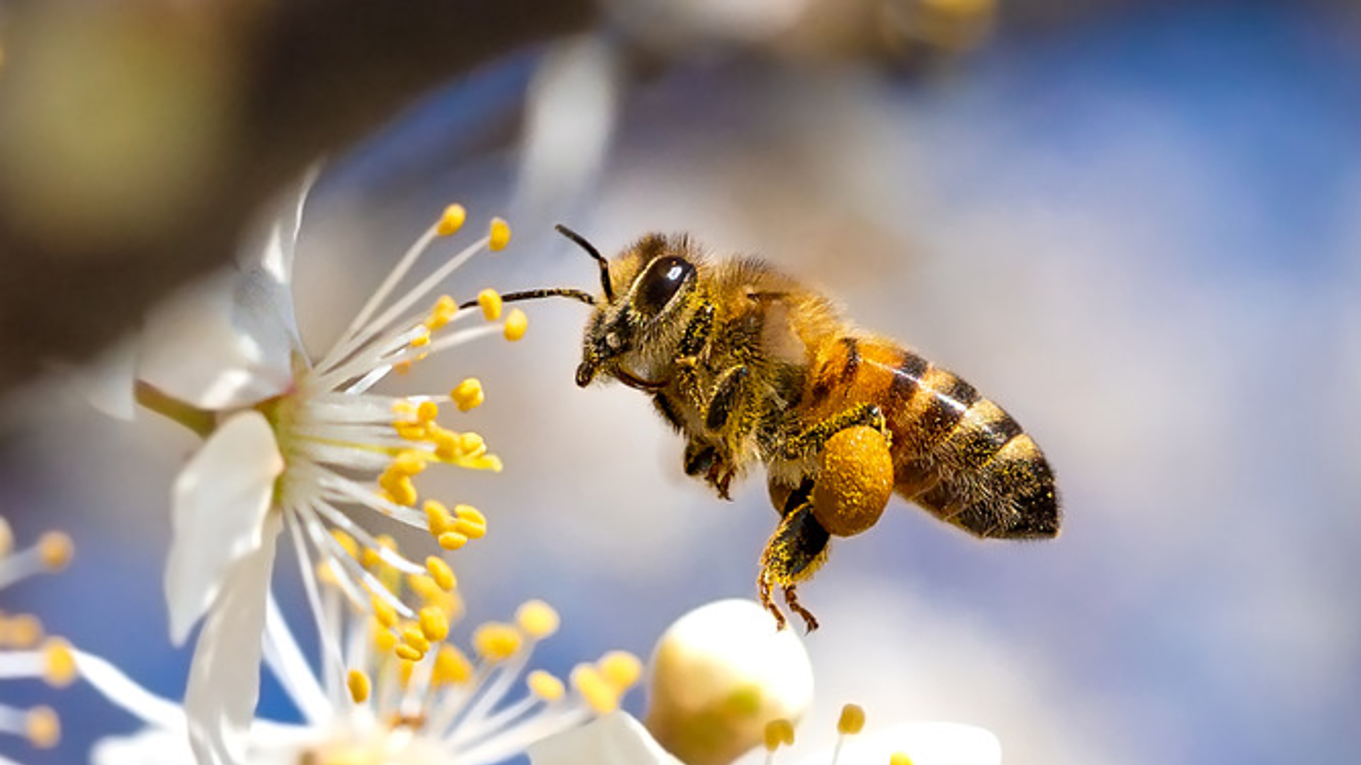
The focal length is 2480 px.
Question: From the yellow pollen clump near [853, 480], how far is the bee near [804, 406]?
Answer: Around 0.3 cm.

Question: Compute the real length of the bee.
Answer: Around 1.6 cm.

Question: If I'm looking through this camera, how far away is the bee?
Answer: Around 6.5 cm.

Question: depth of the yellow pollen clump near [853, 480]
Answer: Around 6.3 cm.

